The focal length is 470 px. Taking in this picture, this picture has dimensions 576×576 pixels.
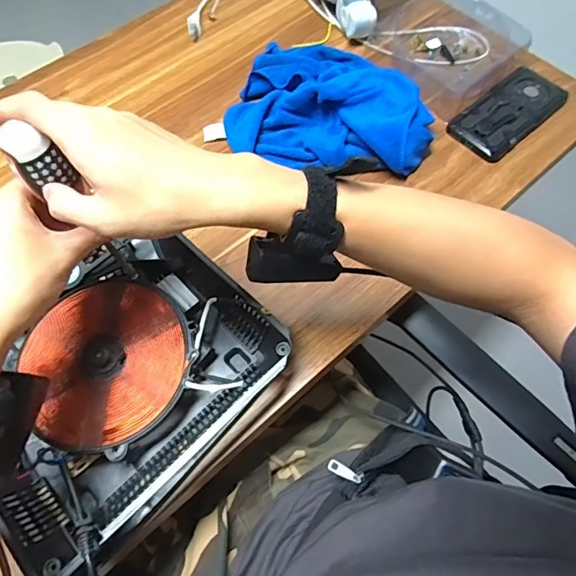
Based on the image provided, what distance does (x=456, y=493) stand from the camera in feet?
1.35

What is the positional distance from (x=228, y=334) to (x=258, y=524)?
8.56 inches

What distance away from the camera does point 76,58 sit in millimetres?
713

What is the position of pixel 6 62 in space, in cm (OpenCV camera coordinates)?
(-67.3, -54.0, 113.0)

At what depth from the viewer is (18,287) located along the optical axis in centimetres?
30.6

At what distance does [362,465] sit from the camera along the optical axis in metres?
0.51

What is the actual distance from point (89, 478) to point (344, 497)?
0.824ft

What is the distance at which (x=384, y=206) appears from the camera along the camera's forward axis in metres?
0.32

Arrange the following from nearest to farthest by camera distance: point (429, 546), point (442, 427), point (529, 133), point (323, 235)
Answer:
point (323, 235) < point (429, 546) < point (529, 133) < point (442, 427)

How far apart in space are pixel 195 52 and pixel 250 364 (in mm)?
490

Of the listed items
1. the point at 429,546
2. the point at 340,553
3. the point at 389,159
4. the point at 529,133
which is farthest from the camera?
the point at 529,133

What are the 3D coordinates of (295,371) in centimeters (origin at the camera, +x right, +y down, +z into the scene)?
(0.9, 8.4, 48.0)

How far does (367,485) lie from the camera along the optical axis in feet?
1.64

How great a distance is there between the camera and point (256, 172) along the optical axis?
30.9cm

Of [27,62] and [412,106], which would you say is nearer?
[412,106]

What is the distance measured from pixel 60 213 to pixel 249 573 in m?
0.40

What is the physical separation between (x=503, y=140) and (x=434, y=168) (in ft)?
0.31

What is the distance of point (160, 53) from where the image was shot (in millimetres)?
695

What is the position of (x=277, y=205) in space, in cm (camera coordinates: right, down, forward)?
(-0.6, -5.3, 30.1)

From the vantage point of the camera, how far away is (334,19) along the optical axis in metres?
0.72

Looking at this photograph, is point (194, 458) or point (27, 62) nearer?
point (194, 458)

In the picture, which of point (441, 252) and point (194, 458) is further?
point (194, 458)

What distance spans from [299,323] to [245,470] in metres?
0.20
